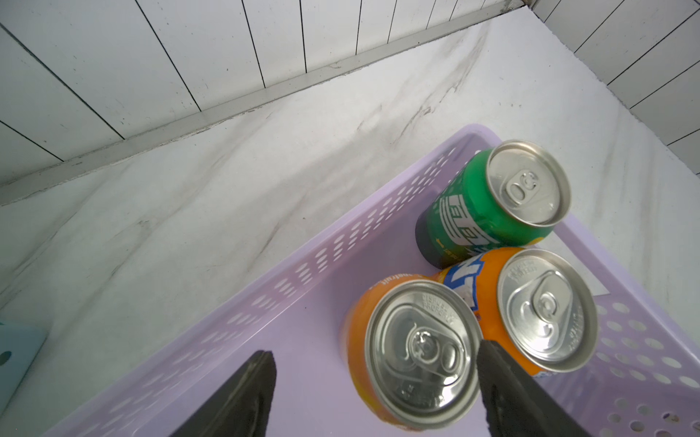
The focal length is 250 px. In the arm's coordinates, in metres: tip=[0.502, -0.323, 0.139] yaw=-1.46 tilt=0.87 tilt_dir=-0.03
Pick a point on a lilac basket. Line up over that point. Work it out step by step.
Lilac basket: at (633, 393)
Spot straight below the gripper: (361, 357)
Offset right in the picture: about 0.240 m
Offset up in the picture: about -0.038 m
Picture right, in the arm's axes = (cos(yaw), sin(yaw)) = (cos(-1.46), sin(-1.46)) = (0.111, -0.994)
Picture up, in the arm's axes = (-sin(yaw), cos(yaw)) = (0.994, 0.111)
Move = offset right * picture right + offset up * picture up = 0.240 * (0.111, -0.994) + (-0.038) * (0.994, 0.111) = (-0.011, -0.243) m
New position = tip + move = (0.502, -0.323) + (-0.011, -0.243) = (0.491, -0.566) m
Distance to move = sqrt((-0.011)^2 + (-0.243)^2) = 0.243 m
Lined up before the move (within 0.02 m)? 0.243 >= 0.02, so no
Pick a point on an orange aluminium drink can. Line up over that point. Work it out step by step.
Orange aluminium drink can: at (528, 298)
Spot straight below the gripper: (361, 357)
Offset right in the picture: about 0.081 m
Offset up in the picture: about 0.022 m
Picture right, in the arm's axes = (cos(yaw), sin(yaw)) = (cos(-1.46), sin(-1.46)) = (0.111, -0.994)
Picture up, in the arm's axes = (-sin(yaw), cos(yaw)) = (0.994, 0.111)
Move = offset right * picture right + offset up * picture up = 0.081 * (0.111, -0.994) + 0.022 * (0.994, 0.111) = (0.031, -0.078) m
New position = tip + move = (0.502, -0.323) + (0.031, -0.078) = (0.533, -0.401) m
Distance to move = sqrt(0.031^2 + (-0.078)^2) = 0.084 m
Lined up before the move (within 0.02 m)? 0.084 >= 0.02, so no
